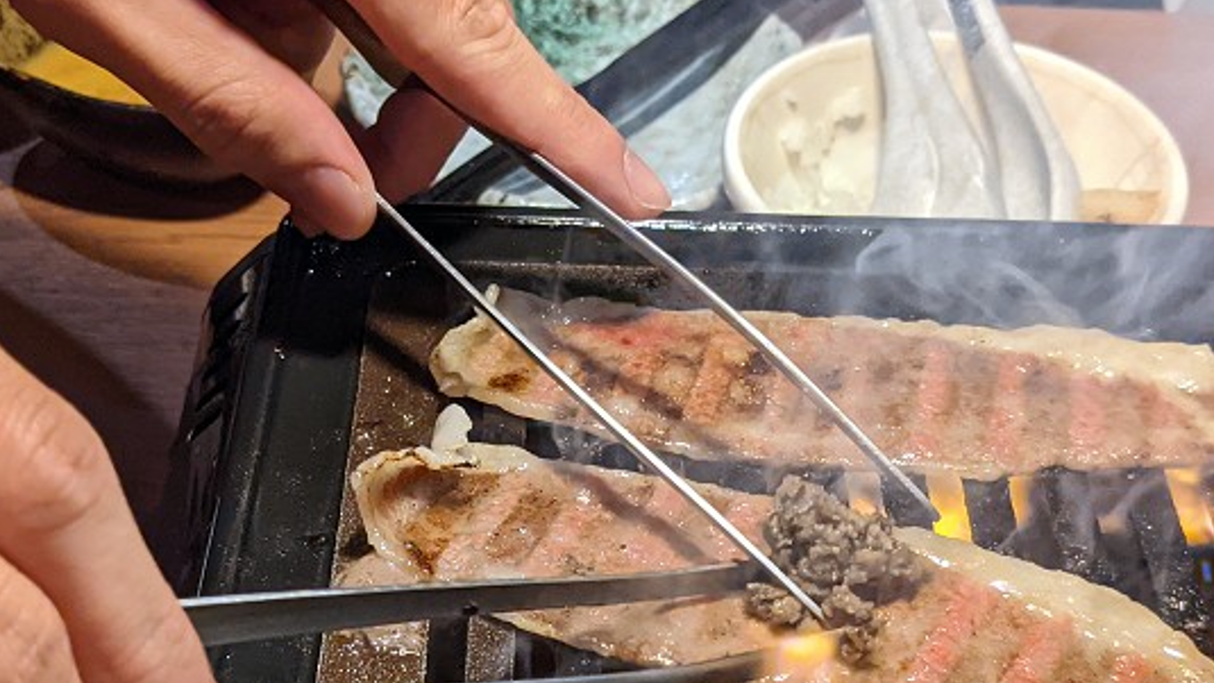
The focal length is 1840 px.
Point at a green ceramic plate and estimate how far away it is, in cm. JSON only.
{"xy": [593, 41], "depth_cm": 52.8}
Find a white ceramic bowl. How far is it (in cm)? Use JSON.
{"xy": [847, 125], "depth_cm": 49.7}
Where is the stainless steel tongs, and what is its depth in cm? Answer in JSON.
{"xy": [620, 230], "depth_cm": 37.4}
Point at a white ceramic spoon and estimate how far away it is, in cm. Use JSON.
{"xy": [913, 80], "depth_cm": 48.6}
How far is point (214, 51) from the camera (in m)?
0.34
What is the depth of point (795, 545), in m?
0.34
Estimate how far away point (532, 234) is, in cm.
39.3
